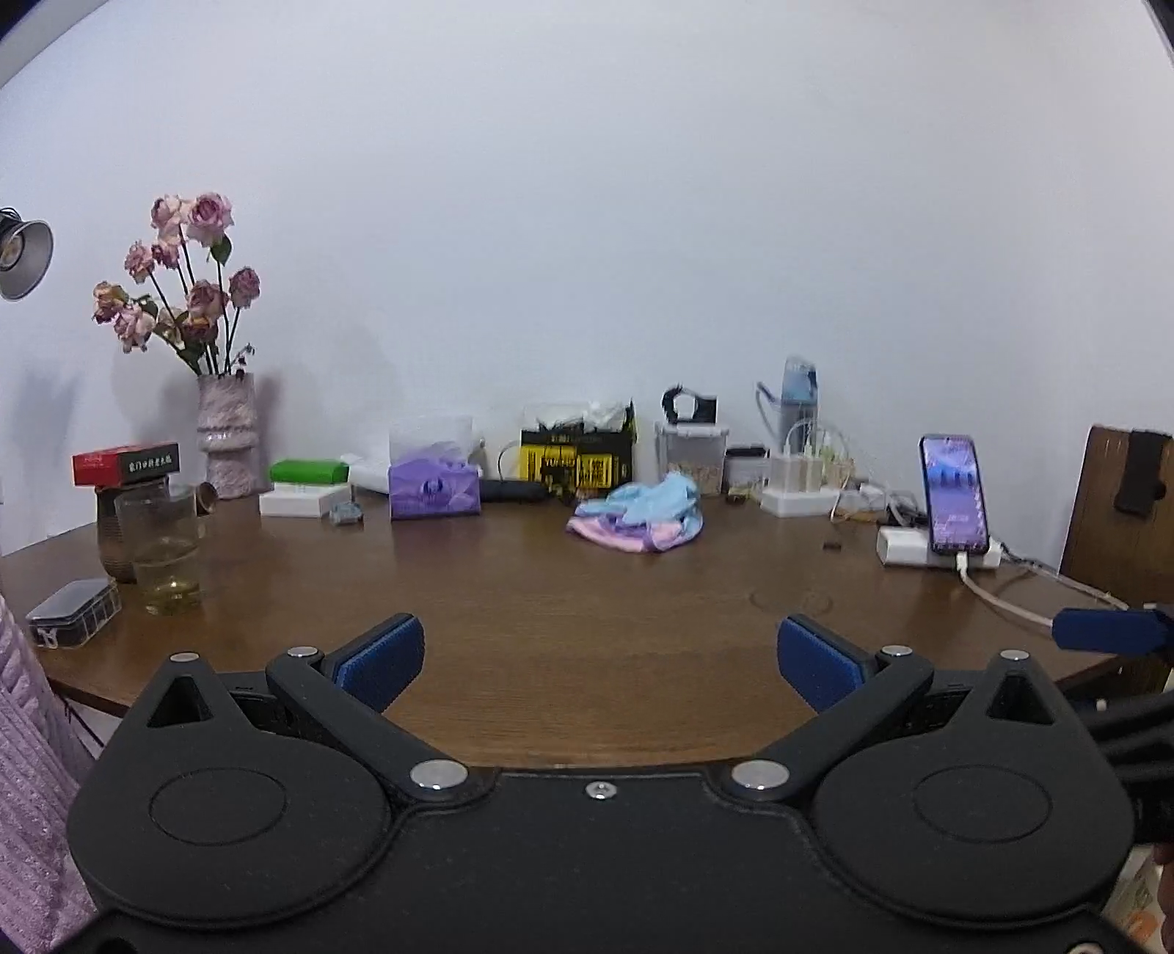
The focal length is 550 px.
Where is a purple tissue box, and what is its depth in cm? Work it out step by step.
Pixel: (422, 485)
Edges: (389, 489), (479, 483)
Apparent size = √((479 − 389)² + (489 − 483)²) = 90 px
Physical size ≈ 13.1 cm
Depth = focal length × physical size ÷ apparent size = 550 × 13.1 ÷ 90 = 80.1 cm
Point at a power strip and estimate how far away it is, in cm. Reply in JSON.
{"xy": [899, 544], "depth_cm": 52.9}
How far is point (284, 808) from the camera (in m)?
0.046
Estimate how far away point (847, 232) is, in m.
0.942
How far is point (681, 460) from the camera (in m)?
0.922
